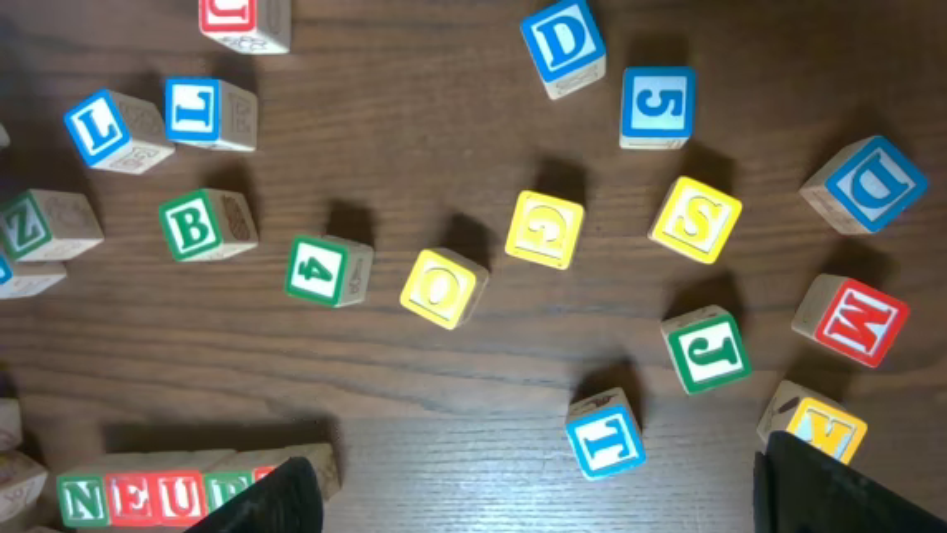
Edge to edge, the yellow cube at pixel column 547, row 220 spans 32 mm.
